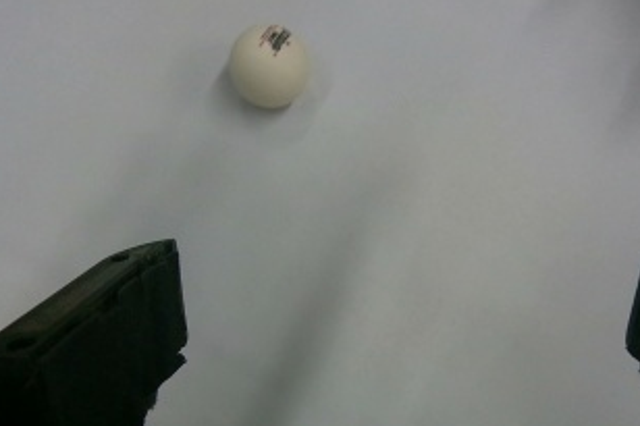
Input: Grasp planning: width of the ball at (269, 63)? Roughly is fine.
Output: 4 centimetres.
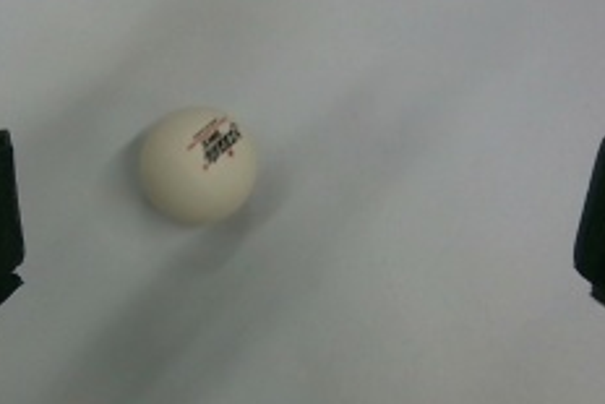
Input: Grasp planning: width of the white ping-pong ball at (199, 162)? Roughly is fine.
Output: 4 centimetres.
